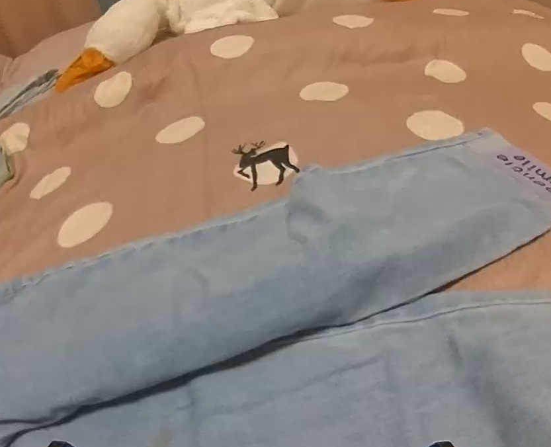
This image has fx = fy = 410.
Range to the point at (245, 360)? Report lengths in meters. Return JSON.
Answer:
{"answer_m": 0.233}
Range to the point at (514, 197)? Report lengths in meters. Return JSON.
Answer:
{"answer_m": 0.312}
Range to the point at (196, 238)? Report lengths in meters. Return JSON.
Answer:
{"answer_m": 0.339}
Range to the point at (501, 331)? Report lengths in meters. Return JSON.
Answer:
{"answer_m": 0.218}
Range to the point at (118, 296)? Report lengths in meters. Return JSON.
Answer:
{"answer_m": 0.286}
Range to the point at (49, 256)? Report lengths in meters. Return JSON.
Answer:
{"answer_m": 0.381}
